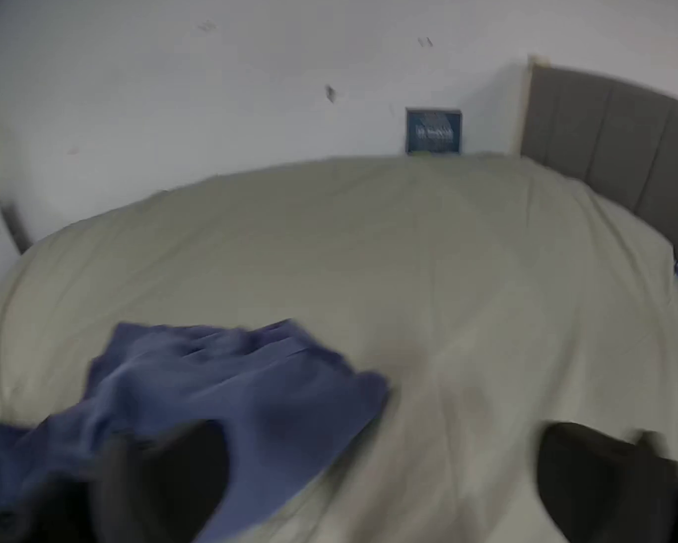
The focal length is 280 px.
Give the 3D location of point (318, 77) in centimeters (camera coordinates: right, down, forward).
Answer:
(-7.5, -54.9, 68.6)

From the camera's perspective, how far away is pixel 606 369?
0.17 metres

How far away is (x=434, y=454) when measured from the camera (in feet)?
0.55

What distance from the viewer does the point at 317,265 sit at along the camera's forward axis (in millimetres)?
355

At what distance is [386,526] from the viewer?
5.26 inches

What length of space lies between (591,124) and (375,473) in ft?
2.40

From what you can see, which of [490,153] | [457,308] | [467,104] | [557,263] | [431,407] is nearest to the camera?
[431,407]

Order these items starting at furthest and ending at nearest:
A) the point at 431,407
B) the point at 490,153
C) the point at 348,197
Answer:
the point at 490,153 → the point at 348,197 → the point at 431,407

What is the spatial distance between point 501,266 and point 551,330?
4.22 inches

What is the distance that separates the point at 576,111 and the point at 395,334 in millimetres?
674

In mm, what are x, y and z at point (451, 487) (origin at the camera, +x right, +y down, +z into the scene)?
(74, 150, 146)

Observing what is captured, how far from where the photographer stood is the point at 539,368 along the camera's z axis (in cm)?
19.7

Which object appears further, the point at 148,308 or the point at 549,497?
the point at 148,308

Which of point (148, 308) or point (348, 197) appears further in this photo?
point (348, 197)

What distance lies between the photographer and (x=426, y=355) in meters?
0.23

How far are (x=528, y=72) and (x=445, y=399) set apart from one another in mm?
935

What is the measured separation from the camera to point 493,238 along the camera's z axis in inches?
13.86

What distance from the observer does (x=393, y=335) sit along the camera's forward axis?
257 mm

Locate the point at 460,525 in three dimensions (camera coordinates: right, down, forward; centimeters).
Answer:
(7.4, 17.0, 12.3)

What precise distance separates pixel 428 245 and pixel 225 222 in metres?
0.36

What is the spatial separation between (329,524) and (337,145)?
871mm

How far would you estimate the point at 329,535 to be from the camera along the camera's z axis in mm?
134

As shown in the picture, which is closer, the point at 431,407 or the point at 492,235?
the point at 431,407
